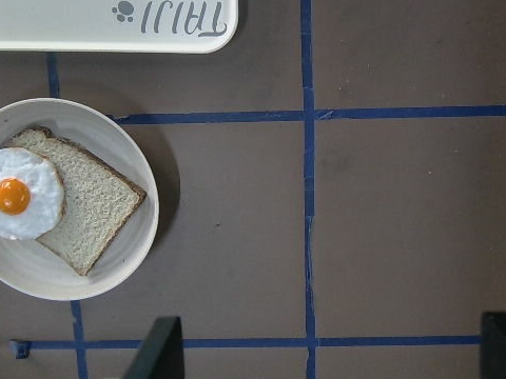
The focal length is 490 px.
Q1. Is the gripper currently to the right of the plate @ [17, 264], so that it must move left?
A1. Yes

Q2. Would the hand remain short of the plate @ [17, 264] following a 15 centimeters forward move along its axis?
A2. Yes

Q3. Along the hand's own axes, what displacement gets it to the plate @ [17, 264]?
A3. Left: 28.8 centimeters, down: 8.9 centimeters, forward: 32.2 centimeters

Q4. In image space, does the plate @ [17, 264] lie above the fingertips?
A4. Yes

